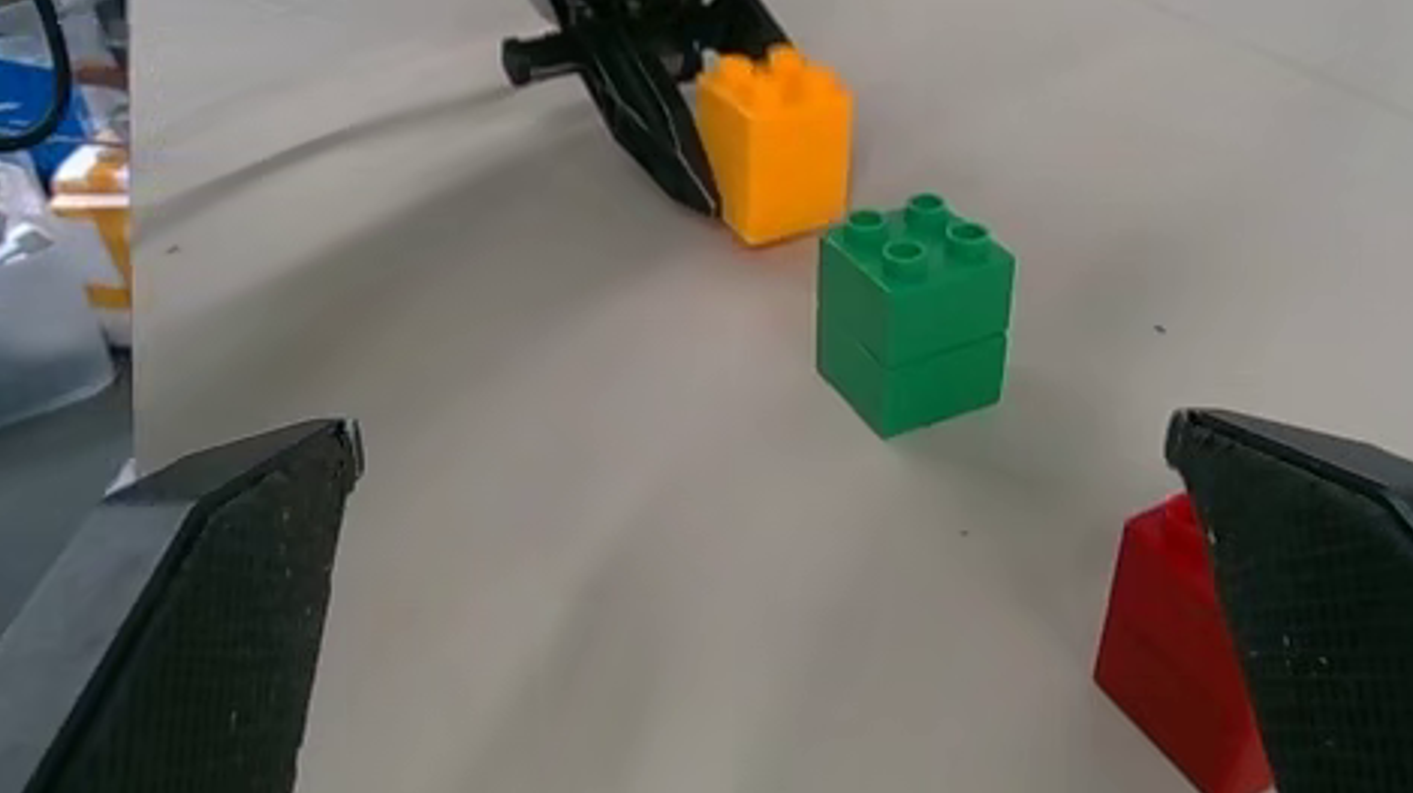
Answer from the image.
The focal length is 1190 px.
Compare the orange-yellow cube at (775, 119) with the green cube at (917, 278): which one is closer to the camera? It looks like the green cube is nearer.
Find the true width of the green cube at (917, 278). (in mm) Around 43 mm, I'd say.
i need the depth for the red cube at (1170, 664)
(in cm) 18.6 cm or so.
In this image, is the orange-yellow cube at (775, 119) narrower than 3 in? Yes
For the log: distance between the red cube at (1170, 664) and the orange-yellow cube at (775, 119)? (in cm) I'd say 17.7 cm.
